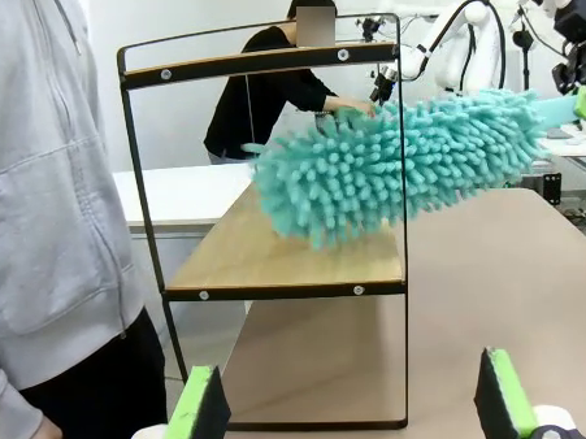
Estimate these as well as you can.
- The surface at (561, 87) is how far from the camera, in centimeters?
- 48.3 centimeters
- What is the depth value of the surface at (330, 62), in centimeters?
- 32.1 centimeters
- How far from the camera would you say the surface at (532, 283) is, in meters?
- 0.633 meters
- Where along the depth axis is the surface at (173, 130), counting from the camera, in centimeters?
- 276.2 centimeters
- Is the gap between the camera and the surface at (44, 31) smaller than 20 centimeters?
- No
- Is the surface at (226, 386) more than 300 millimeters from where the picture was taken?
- Yes
